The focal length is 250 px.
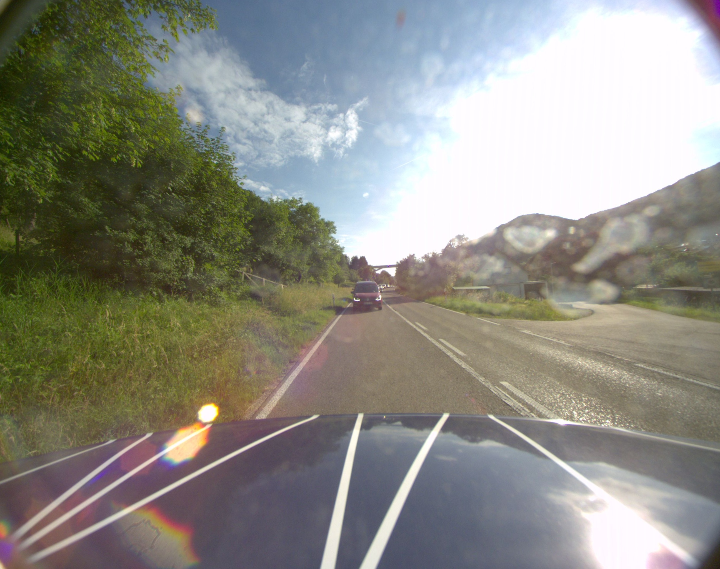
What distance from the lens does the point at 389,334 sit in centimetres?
825

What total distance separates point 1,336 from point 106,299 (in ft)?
6.46

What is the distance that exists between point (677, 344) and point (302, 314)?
1285cm

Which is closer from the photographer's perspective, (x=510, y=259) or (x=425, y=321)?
(x=425, y=321)

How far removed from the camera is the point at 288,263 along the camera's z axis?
20.4m

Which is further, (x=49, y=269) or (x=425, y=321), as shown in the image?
(x=425, y=321)

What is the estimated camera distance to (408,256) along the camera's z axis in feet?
201

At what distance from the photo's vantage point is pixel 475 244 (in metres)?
31.6

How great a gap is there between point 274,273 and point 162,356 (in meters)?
16.3

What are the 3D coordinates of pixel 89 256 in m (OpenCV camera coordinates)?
(-6.94, -0.79, 6.45)

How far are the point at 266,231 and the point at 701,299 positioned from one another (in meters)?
33.0

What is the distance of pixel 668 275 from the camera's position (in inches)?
1528

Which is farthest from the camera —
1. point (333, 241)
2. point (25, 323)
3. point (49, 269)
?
point (333, 241)

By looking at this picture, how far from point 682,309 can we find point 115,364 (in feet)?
92.7

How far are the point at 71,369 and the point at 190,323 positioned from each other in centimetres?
289

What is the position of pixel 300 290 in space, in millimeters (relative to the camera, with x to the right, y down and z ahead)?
(-5325, 274, 22157)

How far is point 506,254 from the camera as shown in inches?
1653

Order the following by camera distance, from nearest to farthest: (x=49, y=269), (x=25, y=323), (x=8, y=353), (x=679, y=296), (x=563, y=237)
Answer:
(x=8, y=353), (x=25, y=323), (x=49, y=269), (x=679, y=296), (x=563, y=237)

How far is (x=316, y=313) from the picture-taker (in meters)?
12.7

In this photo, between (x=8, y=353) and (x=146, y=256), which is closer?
(x=8, y=353)

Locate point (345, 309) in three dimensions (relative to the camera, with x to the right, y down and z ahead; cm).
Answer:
(-110, 153, 1742)

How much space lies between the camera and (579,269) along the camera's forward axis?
123 ft

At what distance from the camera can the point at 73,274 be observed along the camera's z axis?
5654mm
